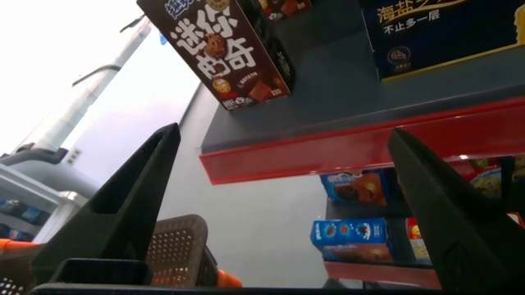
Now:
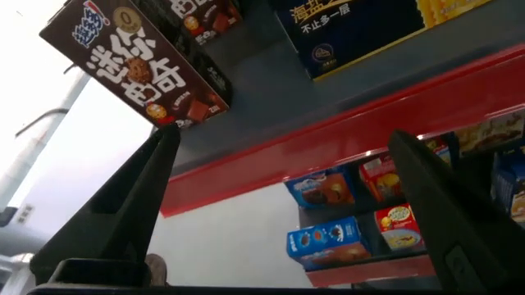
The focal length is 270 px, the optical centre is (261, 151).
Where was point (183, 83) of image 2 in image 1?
[253, 64]
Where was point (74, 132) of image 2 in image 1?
[122, 89]
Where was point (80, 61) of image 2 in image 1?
[165, 30]
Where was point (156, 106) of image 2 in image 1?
[222, 81]
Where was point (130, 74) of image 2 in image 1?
[207, 48]
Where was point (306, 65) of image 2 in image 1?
[378, 64]
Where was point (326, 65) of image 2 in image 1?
[399, 67]
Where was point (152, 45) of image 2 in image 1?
[234, 24]
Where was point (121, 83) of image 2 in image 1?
[196, 56]
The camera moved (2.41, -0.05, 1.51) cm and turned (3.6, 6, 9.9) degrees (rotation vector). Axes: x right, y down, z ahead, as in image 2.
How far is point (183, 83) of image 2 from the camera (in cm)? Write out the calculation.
Same point in image 1: (253, 64)
Lens distortion: small
Without the rotation = (253, 64) rotated by (-3.6, -6, -9.9) degrees = (212, 87)
Shift in x = 212 − 183 = 29 px
Pixels from centre = 212 − 261 = -49 px
Depth = (focal length × move right − pixels from centre × move ahead) / shift = (270 × 2.41 − (-49) × 1.51) / 29 = (650.7 − (-73.99)) / 29 = 724.69 / 29 = 25.0 cm
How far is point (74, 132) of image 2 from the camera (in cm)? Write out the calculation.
Same point in image 1: (122, 89)
Lens distortion: small
Without the rotation = (122, 89) rotated by (-3.6, -6, -9.9) degrees = (78, 132)
Shift in x = 78 − 74 = 4 px, too small to triangulate
Depth ≈ 178.7 cm
